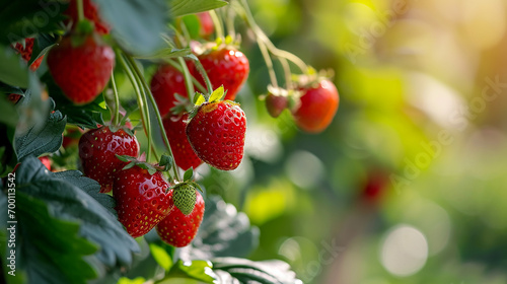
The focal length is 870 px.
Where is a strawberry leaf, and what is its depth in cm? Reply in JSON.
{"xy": [41, 136], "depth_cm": 44.9}
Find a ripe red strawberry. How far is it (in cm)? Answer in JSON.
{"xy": [81, 68], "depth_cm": 39.8}
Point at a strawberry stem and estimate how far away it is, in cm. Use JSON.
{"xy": [156, 112], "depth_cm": 47.7}
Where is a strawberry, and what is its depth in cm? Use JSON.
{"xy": [141, 199], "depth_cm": 46.6}
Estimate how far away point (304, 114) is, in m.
0.672
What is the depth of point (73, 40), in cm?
39.9
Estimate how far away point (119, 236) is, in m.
0.399
